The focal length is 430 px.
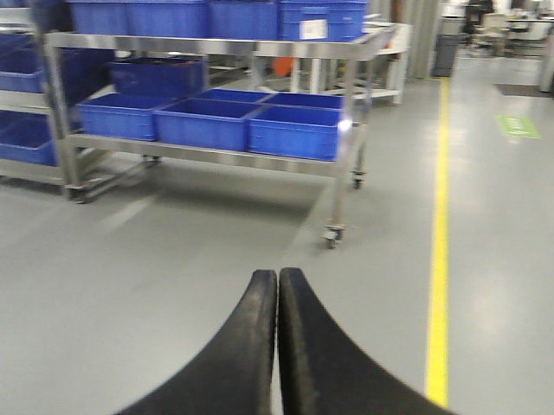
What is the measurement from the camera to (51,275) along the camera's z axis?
1.754 meters

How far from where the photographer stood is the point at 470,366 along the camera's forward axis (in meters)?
1.338

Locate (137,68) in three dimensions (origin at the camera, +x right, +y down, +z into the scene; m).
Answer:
(-0.795, -0.714, 2.451)

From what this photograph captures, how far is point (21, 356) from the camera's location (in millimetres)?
1347

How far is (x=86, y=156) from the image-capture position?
96.12 inches

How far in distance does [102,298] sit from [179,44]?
3.612ft

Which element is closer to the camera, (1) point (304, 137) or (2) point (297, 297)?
(2) point (297, 297)

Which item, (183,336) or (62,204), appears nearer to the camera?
(183,336)

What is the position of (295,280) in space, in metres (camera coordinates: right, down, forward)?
(0.005, 0.022, 0.109)

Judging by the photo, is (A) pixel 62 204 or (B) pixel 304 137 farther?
(A) pixel 62 204

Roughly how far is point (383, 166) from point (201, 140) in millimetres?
1439

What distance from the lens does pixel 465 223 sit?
221.9 centimetres

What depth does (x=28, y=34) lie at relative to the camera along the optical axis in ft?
8.175

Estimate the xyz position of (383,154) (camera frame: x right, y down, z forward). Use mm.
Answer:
(796, -298, 3219)

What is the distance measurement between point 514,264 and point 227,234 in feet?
4.245

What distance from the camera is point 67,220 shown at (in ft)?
7.225

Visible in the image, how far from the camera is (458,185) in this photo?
105.82 inches

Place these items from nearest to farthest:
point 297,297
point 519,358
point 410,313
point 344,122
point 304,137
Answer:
1. point 297,297
2. point 519,358
3. point 410,313
4. point 344,122
5. point 304,137

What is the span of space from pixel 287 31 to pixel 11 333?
1.559m

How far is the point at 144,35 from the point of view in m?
1.999

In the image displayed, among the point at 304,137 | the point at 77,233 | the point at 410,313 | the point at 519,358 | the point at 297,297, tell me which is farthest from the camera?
the point at 77,233

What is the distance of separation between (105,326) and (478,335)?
1.272 m

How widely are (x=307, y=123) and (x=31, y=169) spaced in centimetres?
158.9
